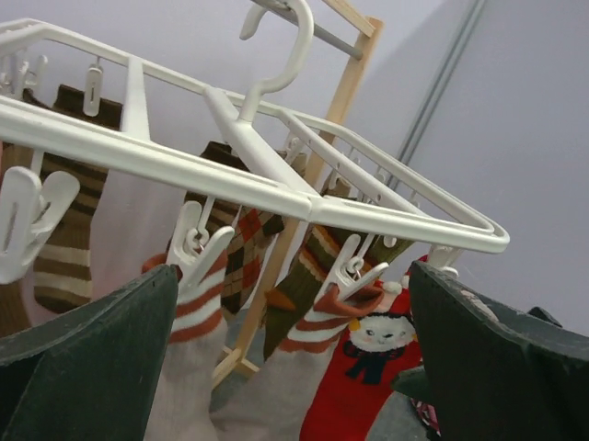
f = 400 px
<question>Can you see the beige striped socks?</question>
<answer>Yep.</answer>
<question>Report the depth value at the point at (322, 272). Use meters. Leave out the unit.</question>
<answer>0.268</answer>
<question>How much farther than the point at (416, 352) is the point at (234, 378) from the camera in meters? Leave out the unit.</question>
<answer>0.391</answer>
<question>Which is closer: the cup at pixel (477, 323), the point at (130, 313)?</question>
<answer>No cup visible.</answer>
